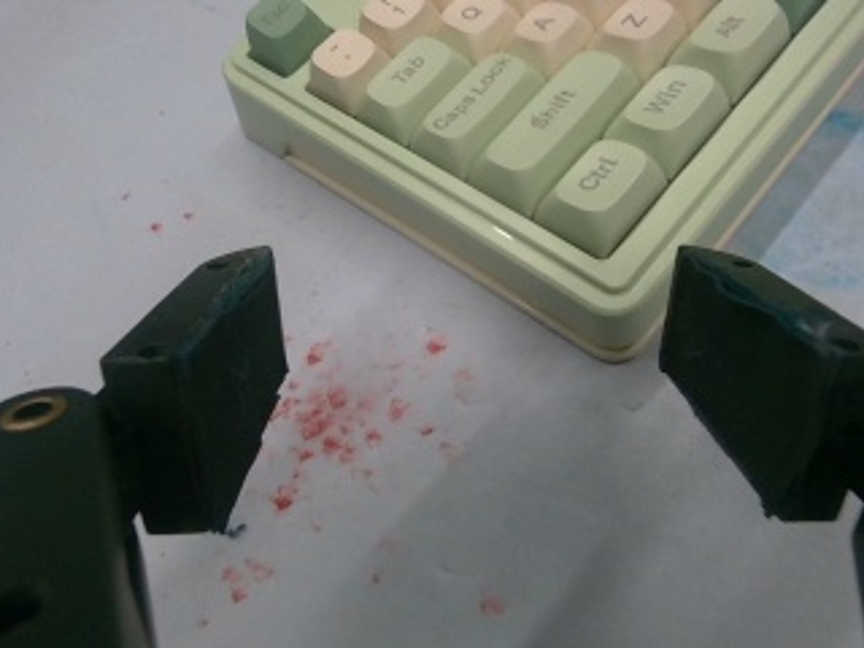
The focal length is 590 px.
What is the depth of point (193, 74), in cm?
22.6
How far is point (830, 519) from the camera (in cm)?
7.9
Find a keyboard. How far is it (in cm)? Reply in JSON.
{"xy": [562, 136], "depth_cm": 12.3}
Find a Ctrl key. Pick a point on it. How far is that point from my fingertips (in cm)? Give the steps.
Where the fingertips would meet: pixel (469, 299), depth ≈ 10.8 cm
Ctrl key: pixel (611, 184), depth ≈ 11.5 cm
Ahead = object depth - fingertip depth = 11.5 - 10.8 = 0.7 cm
Right of the fingertips ≈ 2.8 cm
Down from the fingertips ≈ -2.3 cm
Straight-line distance = sqrt(ahead^2 + right^2 + down^2) = sqrt(0.7^2 + 2.8^2 + (-2.3)^2) = 3.7 cm
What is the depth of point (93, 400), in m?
0.073
